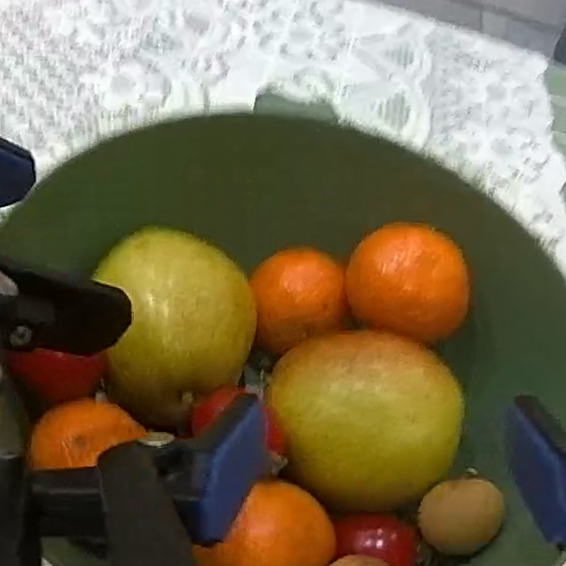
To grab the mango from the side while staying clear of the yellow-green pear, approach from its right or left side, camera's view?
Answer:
Right.
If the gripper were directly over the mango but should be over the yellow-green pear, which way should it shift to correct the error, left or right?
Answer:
Left.
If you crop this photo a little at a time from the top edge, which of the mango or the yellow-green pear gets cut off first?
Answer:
The yellow-green pear.
